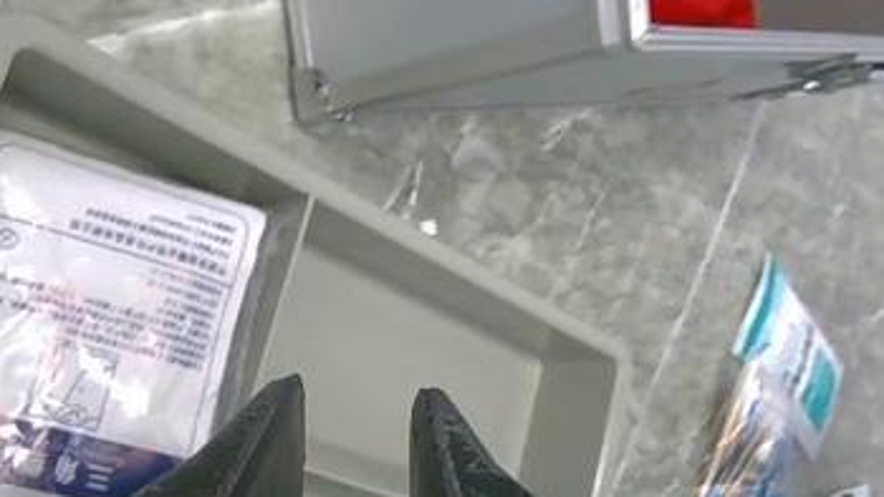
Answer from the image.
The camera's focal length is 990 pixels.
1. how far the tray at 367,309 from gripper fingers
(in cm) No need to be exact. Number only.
16
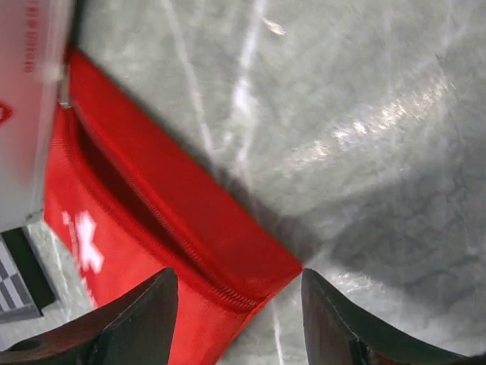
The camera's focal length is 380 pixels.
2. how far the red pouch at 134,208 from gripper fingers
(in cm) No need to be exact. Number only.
6
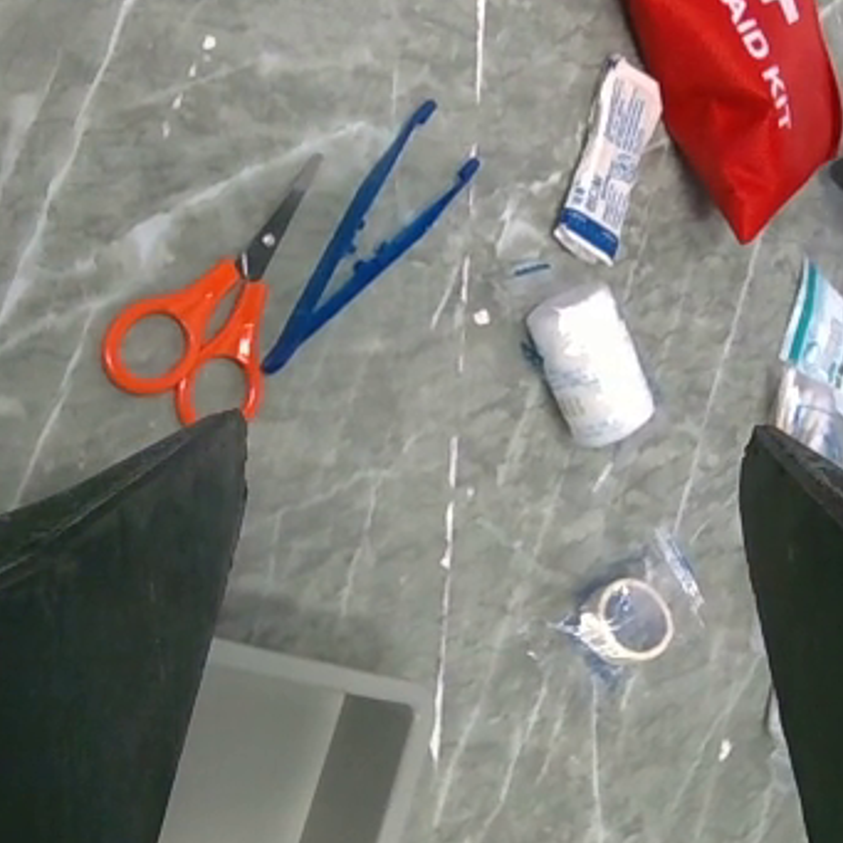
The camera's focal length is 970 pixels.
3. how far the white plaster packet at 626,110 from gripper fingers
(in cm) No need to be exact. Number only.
27
